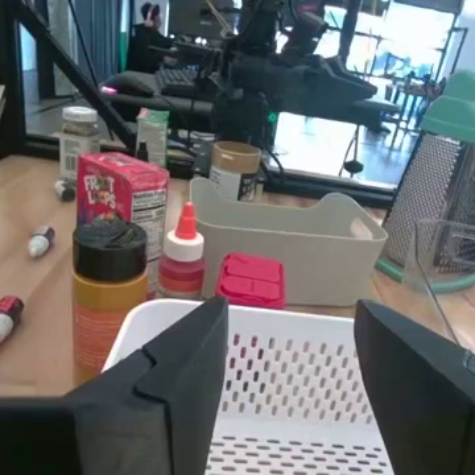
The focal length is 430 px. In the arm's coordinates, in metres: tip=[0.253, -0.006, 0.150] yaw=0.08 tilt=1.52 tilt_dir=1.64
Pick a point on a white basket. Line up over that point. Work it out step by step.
White basket: pixel (294, 428)
Going straight down, the gripper lands: below the picture
Gap right in the picture ≈ 0.042 m
Gap up in the picture ≈ 0.120 m
Picture right, in the arm's axes = (cos(yaw), sin(yaw)) = (cos(0.08), sin(0.08)) = (0.997, 0.080)
Picture up, in the arm's axes = (-sin(yaw), cos(yaw)) = (-0.080, 0.997)
Move = gap right × picture right + gap up × picture up = 0.042 × (0.997, 0.080) + 0.120 × (-0.080, 0.997) = (0.032, 0.123) m
New position = tip + move = (0.253, -0.006) + (0.032, 0.123) = (0.285, 0.117) m
Length of the move = √(0.032² + 0.123²) = 0.127 m
Lined up to begin with (within 0.02 m)? 0.127 ≥ 0.02, so no
